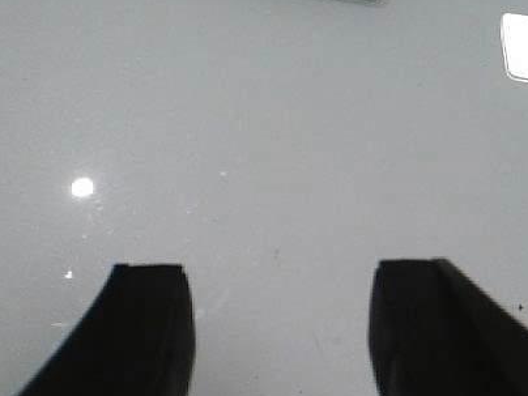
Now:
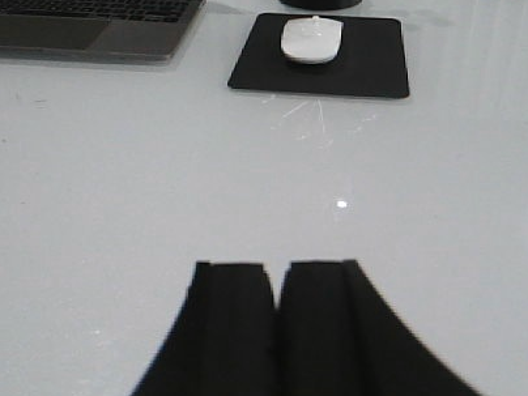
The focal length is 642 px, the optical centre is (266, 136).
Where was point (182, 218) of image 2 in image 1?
[146, 145]
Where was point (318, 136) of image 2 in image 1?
[287, 45]
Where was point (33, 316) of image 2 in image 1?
[7, 253]
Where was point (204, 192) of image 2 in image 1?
[169, 113]
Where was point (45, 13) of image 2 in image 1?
out of view
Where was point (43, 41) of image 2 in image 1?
out of view
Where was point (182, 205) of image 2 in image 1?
[147, 128]
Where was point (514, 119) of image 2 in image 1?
[484, 36]
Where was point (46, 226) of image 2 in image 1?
[13, 146]
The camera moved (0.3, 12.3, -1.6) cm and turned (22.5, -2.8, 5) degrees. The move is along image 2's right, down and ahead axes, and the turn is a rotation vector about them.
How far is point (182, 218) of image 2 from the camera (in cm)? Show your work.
In image 1: (146, 145)
Lens distortion: small
Corrected for the turn = (146, 145) rotated by (-22.5, 2.8, -5) degrees = (182, 421)
Parallax in y = 421 - 218 = 203 px
Pixels from centre = 421 - 136 = 285 px
Depth = (focal length * move down - pixels from centre * move ahead) / parallax = (642 * 12.3 - 285 * (-1.6)) / 203 = (7896.6 - (-456)) / 203 = 8352.6 / 203 = 41.1 cm
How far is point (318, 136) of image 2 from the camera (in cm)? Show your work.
In image 1: (287, 45)
Lens distortion: small
Corrected for the turn = (287, 45) rotated by (-22.5, 2.8, -5) degrees = (323, 298)
Parallax in y = 298 - 136 = 162 px
Pixels from centre = 298 - 136 = 162 px
Depth = (focal length * move down - pixels from centre * move ahead) / parallax = (642 * 12.3 - 162 * (-1.6)) / 162 = (7896.6 - (-259.2)) / 162 = 8155.8 / 162 = 50.3 cm
